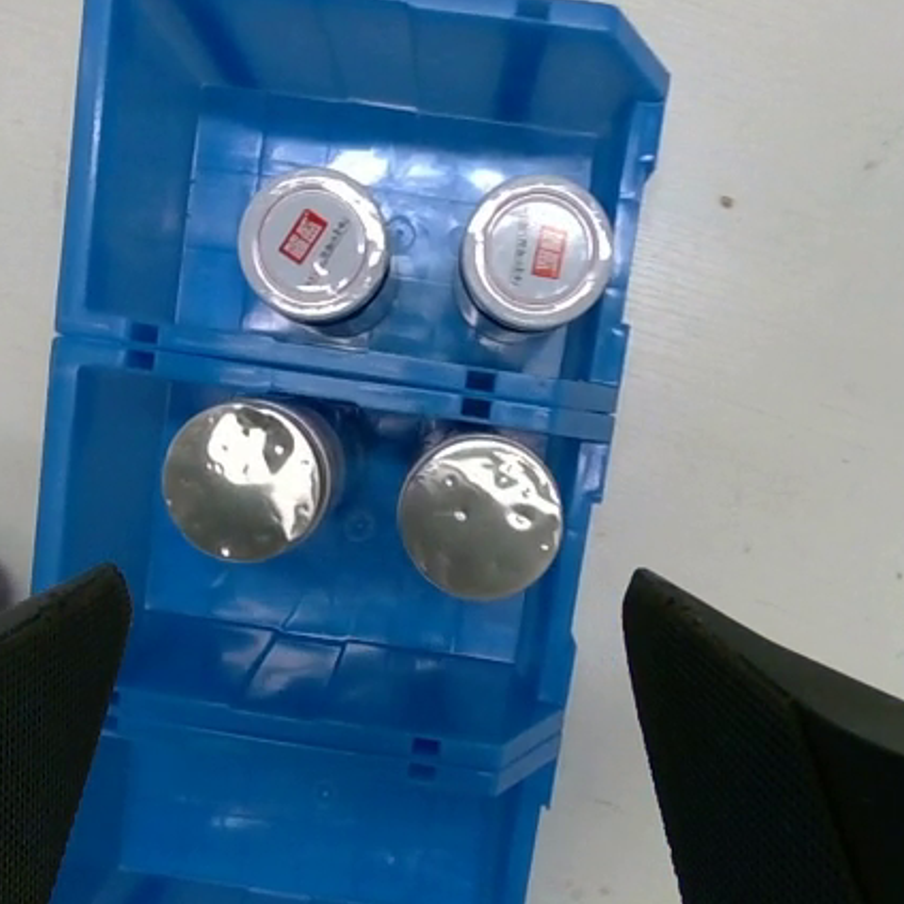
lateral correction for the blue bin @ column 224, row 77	Left.
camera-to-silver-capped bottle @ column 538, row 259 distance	335 mm.
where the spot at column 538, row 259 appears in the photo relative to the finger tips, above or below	Above.
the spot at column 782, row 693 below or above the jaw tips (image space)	Below.
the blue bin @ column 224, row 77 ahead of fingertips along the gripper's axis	338 mm.
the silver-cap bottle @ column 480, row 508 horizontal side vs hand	Right.
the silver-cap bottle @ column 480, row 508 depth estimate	292 mm.
